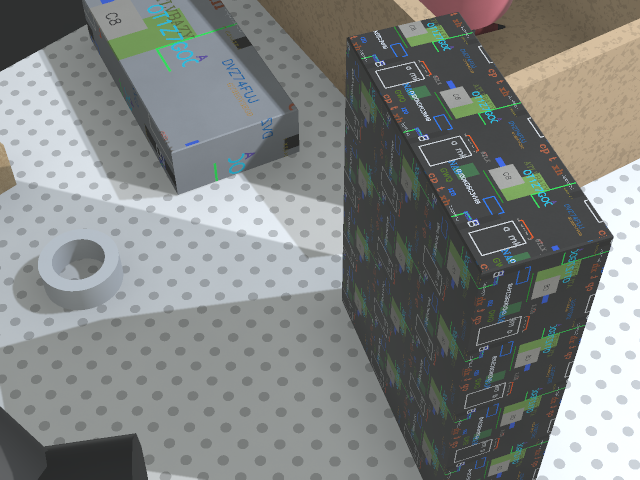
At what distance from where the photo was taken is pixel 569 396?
0.604 m

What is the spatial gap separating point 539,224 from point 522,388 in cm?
9.9

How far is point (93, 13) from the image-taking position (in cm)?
76.5

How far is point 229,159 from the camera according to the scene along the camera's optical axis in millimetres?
703

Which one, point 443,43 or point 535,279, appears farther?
point 443,43

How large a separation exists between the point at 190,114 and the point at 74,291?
0.144 meters

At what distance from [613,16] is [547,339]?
38.4 cm

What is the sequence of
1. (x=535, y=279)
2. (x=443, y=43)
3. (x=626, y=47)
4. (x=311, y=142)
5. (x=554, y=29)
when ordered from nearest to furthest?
1. (x=535, y=279)
2. (x=443, y=43)
3. (x=626, y=47)
4. (x=311, y=142)
5. (x=554, y=29)

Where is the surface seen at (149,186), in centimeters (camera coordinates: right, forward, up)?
(-11.4, 71.0, 3.6)

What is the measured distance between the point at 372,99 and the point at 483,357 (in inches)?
4.92

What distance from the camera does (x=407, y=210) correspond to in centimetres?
47.0

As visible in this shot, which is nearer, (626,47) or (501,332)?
(501,332)

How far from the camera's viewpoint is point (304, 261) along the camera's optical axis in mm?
668

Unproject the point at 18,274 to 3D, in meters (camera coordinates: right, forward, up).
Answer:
(-0.188, 0.663, -0.022)

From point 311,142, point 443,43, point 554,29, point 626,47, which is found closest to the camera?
point 443,43

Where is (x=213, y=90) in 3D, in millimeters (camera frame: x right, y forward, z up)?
(-71, 711, 100)

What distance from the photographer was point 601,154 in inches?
27.26

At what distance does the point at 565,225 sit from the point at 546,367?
8.7 centimetres

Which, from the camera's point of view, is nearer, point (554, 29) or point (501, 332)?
point (501, 332)

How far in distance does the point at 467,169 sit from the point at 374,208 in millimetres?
93

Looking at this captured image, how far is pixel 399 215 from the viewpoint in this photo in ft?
1.589

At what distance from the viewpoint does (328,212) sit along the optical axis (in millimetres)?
695

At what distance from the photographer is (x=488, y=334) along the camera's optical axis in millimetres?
437
